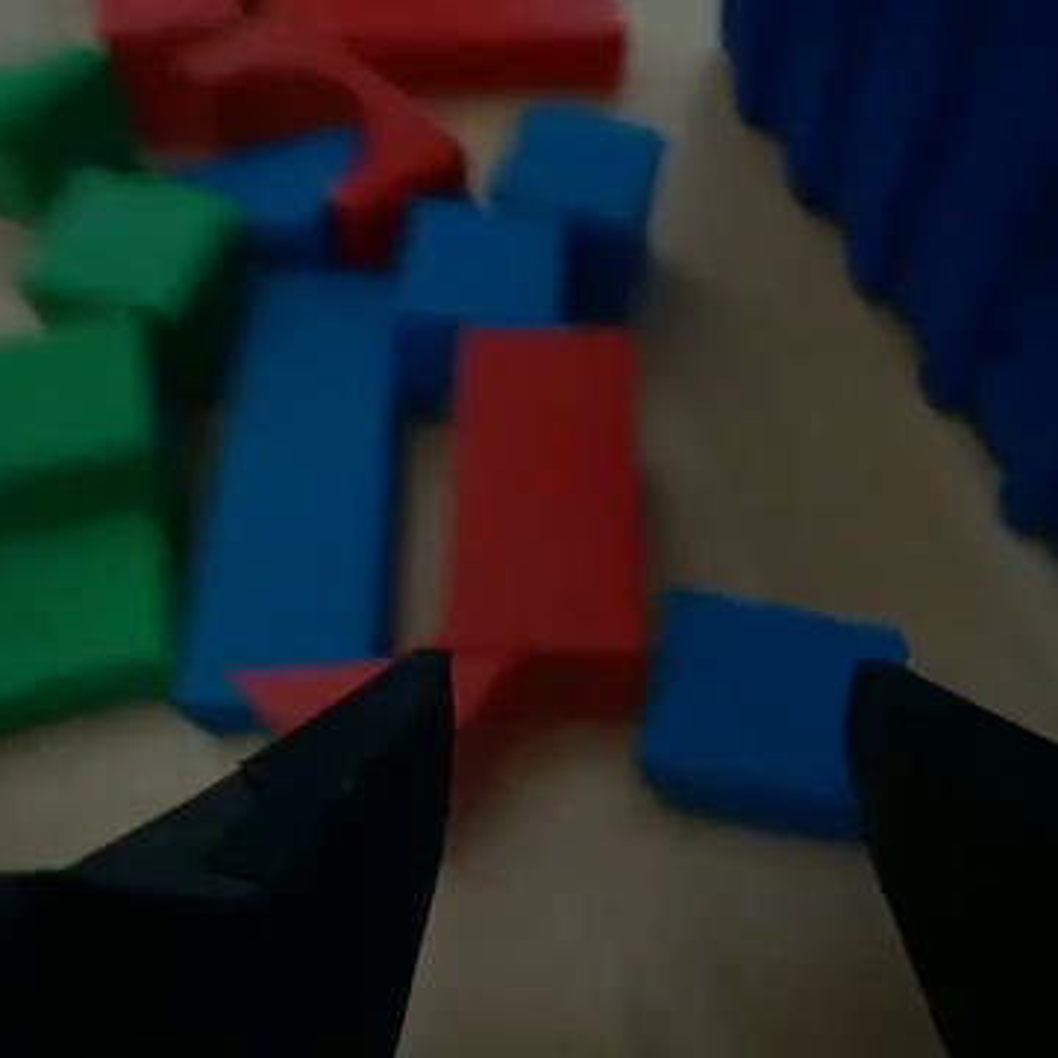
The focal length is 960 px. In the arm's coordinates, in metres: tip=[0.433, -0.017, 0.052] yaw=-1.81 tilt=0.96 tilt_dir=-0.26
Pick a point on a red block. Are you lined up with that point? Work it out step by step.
Red block: pixel (545, 486)
Going straight down, the gripper lands at: (612, 832)
Gap right in the image ≈ -0.012 m
Gap up in the image ≈ 0.045 m
Image right, in the arm's axes = (cos(yaw), sin(yaw)) = (cos(-1.81), sin(-1.81)) = (-0.237, -0.972)
Image up, in the arm's axes = (-sin(yaw), cos(yaw)) = (0.972, -0.237)
Move = gap right · image right + gap up · image up = -0.012 · (-0.237, -0.972) + 0.045 · (0.972, -0.237) = (0.047, 0.001) m
Target = tip + move = (0.433, -0.017) + (0.047, 0.001) = (0.480, -0.016) m
Distance to move = √(0.047² + 0.001²) = 0.047 m
Lined up (within 0.02 m)? 0.047 ≥ 0.02, so no
